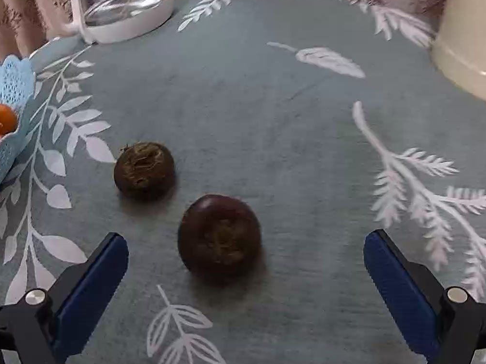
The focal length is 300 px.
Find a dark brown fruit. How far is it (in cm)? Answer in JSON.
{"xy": [219, 232], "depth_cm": 13.4}
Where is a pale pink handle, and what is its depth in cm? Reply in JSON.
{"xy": [59, 26], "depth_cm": 32.7}
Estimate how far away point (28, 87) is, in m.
0.20
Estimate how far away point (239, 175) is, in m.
0.19
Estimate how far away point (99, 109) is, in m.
0.25
